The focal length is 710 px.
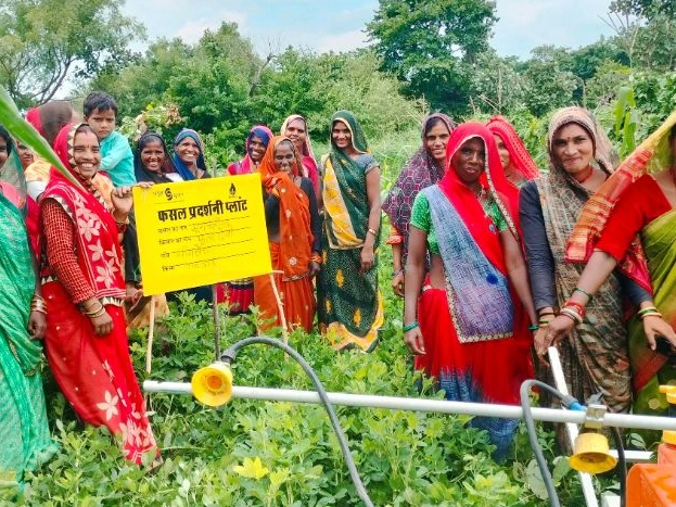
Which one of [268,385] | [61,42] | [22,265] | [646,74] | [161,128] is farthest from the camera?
[61,42]

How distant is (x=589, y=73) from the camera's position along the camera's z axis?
41147 millimetres

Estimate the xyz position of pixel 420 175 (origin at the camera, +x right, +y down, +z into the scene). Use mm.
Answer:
(532, -507, 4620)

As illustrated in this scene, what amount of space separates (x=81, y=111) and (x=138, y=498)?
300 centimetres

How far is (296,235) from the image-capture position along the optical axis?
199 inches

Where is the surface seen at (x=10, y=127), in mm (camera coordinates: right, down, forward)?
(-461, -177, 978)

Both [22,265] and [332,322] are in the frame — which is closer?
[22,265]

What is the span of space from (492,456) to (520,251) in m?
0.91

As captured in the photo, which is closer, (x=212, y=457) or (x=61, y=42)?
(x=212, y=457)

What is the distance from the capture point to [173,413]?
3.49 metres

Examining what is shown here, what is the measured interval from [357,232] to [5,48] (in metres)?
26.5

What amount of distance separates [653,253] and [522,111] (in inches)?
624

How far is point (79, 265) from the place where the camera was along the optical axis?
3.02m

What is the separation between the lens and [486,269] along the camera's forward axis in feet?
10.6

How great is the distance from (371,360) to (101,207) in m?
1.42

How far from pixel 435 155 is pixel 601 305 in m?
1.81

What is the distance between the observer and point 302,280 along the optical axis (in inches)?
203

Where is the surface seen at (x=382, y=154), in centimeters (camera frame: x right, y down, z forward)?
(105, -235, 1687)

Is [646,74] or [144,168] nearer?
[144,168]

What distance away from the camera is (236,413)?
9.76 ft

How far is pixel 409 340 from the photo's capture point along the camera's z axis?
11.2 ft

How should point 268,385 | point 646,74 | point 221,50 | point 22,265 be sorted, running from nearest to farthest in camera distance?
1. point 22,265
2. point 268,385
3. point 646,74
4. point 221,50

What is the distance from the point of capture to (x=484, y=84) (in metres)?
31.6
